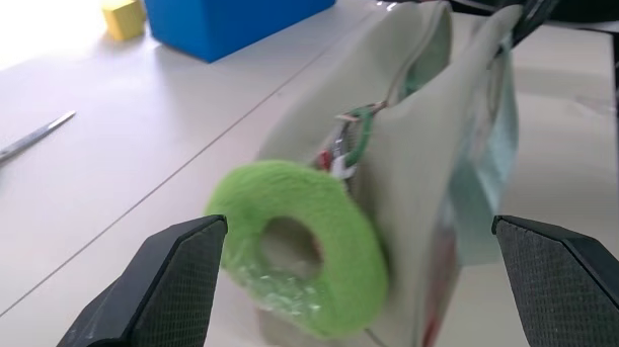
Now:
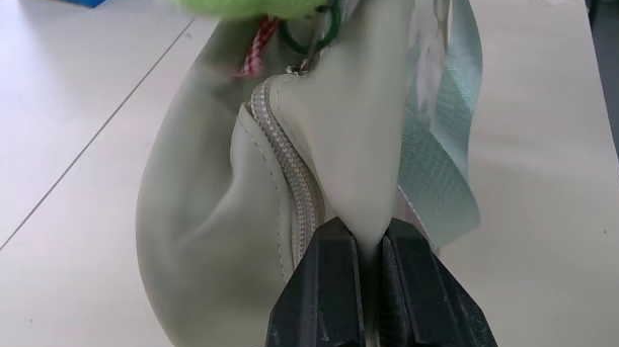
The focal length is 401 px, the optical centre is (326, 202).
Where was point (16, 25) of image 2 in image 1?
[151, 68]
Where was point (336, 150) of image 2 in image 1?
[395, 161]
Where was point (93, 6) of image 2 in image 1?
[210, 62]
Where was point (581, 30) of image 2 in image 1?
[607, 140]
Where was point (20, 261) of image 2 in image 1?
[129, 233]
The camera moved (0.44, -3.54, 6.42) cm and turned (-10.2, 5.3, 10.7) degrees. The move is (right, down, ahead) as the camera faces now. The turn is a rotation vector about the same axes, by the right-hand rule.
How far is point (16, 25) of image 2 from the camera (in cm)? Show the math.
Match in image 1: (151, 68)
Lens distortion: too large to triangulate
Estimated depth ≈ 42.7 cm
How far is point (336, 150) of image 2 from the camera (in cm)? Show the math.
Match in image 1: (395, 161)
Lens distortion: small
Corrected for the turn = (395, 161) rotated by (10.2, -5.3, -10.7) degrees = (343, 79)
Shift in y = 79 − 150 = -71 px
Pixels from centre = 79 − 202 = -123 px
Depth = (focal length × move down − pixels from centre × move ahead) / shift = (401 × (-3.54) − (-123) × 6.42) / (-71) = (-1419.54 − (-789.66)) / (-71) = -629.88 / (-71) = 8.9 cm
